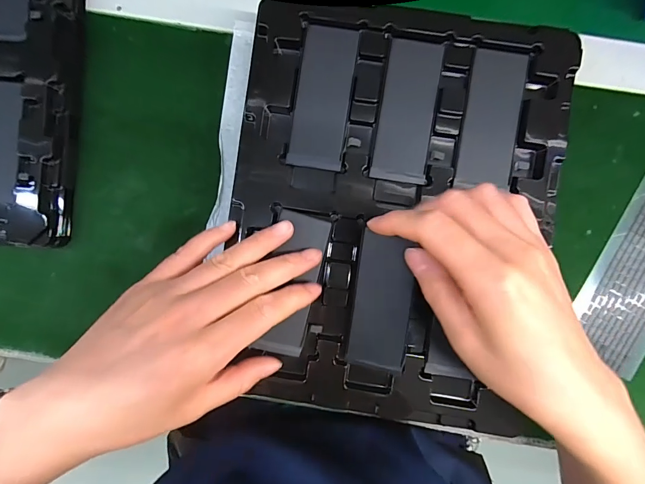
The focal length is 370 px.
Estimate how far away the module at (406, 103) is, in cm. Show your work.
Endpoints: (417, 41), (396, 181)
Real size ≈ 9.7 cm
Apparent size = sqrt((417 - 396)^2 + (181 - 41)^2) = 142 px
Distance = focal length * real size / apparent size = 370 * 9.7 / 142 = 25.3 cm
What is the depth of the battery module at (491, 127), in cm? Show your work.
Endpoints: (495, 50), (472, 186)
Real size ≈ 9.4 cm
Apparent size = sqrt((495 - 472)^2 + (186 - 50)^2) = 138 px
Distance = focal length * real size / apparent size = 370 * 9.4 / 138 = 25.2 cm
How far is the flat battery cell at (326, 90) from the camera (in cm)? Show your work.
Endpoints: (333, 27), (312, 168)
Real size ≈ 9.8 cm
Apparent size = sqrt((333 - 312)^2 + (168 - 27)^2) = 143 px
Distance = focal length * real size / apparent size = 370 * 9.8 / 143 = 25.4 cm
